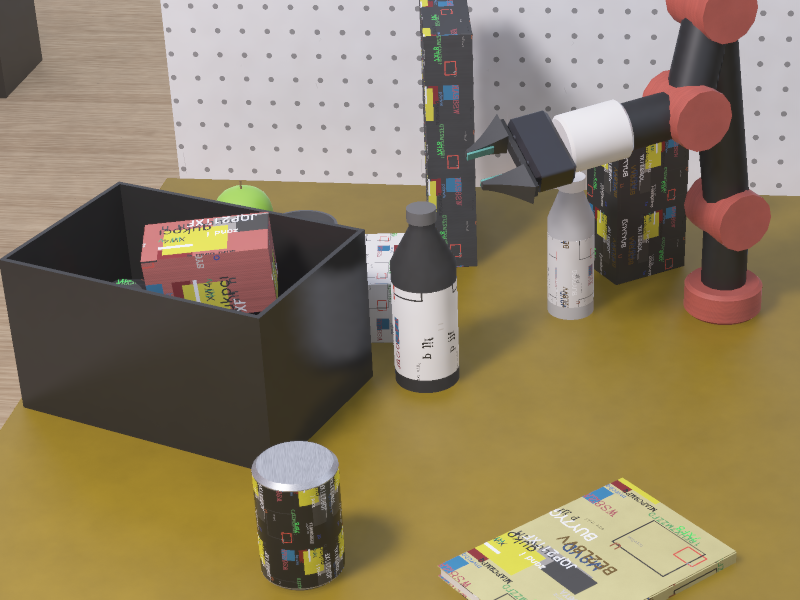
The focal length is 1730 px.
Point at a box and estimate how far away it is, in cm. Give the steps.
Location: (449, 122)
Endpoints: (424, 134), (473, 132)
Size in pixels = √((473 - 424)² + (134 - 132)²) = 49 px
True size ≈ 5.5 cm
Depth = focal length × true size / size in pixels = 1730 × 5.5 / 49 = 194.2 cm
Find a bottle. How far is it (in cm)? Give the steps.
Location: (571, 253)
Endpoints: (547, 246), (593, 246)
Size in pixels = 593 - 547 = 46 px
True size ≈ 4.9 cm
Depth = focal length × true size / size in pixels = 1730 × 4.9 / 46 = 184.3 cm
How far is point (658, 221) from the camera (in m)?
1.950
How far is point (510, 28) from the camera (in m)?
2.198
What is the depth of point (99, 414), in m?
1.730
